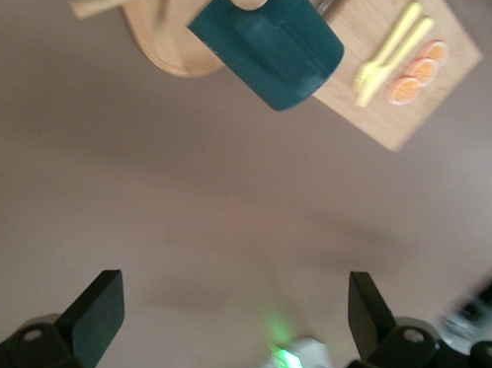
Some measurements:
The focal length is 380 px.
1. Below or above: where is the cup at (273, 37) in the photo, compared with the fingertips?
In the photo, the cup at (273, 37) is above the fingertips.
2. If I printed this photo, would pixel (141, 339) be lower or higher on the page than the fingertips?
In the photo, pixel (141, 339) appears lower than the fingertips.
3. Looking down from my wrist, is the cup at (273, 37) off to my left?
no
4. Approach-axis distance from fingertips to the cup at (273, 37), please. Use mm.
83 mm in the pointing direction.
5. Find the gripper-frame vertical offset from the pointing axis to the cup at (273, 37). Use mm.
124 mm up in the tool frame.
